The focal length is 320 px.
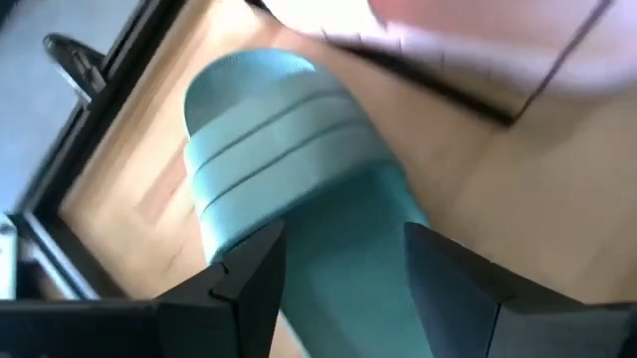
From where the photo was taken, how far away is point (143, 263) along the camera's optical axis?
23.1 centimetres

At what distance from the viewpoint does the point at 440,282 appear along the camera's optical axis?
7.9 cm

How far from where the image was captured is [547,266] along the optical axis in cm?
15.2

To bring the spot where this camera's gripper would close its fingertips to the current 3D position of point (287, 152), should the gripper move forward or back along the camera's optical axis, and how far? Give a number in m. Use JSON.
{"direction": "forward", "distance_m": 0.035}

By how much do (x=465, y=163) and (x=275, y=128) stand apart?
0.102 m

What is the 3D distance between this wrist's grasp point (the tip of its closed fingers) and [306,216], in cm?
6.1

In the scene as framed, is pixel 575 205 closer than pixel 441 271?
No

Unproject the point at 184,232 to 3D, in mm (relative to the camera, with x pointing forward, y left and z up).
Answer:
(224, 95, -35)

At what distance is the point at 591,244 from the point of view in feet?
0.486

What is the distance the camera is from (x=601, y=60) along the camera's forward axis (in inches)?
5.57

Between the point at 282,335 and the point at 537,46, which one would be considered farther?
the point at 282,335

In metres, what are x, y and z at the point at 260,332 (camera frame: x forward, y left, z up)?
(0.073, 0.014, -0.034)

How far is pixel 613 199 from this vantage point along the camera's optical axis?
148 millimetres

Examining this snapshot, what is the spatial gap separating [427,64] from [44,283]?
12.63 inches

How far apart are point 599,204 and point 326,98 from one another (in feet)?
0.454

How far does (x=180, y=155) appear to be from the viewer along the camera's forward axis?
236 mm

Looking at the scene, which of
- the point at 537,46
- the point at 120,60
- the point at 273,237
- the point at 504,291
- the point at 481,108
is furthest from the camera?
the point at 120,60

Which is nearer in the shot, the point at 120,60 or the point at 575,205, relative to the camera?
the point at 575,205

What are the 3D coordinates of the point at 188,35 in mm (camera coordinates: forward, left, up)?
(255, 105, 117)

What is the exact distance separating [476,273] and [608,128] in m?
0.143

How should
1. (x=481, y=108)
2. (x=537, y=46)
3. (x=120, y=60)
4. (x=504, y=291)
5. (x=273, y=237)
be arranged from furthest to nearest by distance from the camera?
(x=120, y=60) > (x=481, y=108) > (x=537, y=46) > (x=273, y=237) > (x=504, y=291)

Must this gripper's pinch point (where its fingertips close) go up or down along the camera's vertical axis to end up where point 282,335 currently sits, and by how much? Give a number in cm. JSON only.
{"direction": "down", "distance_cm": 7.2}

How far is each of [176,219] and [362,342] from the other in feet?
0.497

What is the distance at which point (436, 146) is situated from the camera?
0.586 ft

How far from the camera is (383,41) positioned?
0.606 feet

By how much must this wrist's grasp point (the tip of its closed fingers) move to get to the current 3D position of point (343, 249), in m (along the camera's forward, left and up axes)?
(0.055, -0.002, -0.015)
